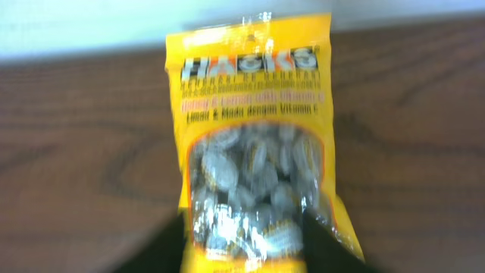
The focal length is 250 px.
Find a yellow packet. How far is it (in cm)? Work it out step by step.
Position in the image: (248, 69)
Endpoints: (178, 151), (333, 138)
Size in the image = sqrt((333 - 178)^2 + (151 - 138)^2) = 156 px
True size: about 9.2 cm
Distance = focal length * true size / size in the image = 250 * 9.2 / 156 = 14.7 cm
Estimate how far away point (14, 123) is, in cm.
17.6
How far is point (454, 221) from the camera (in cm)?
15.8
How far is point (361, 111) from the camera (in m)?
0.174
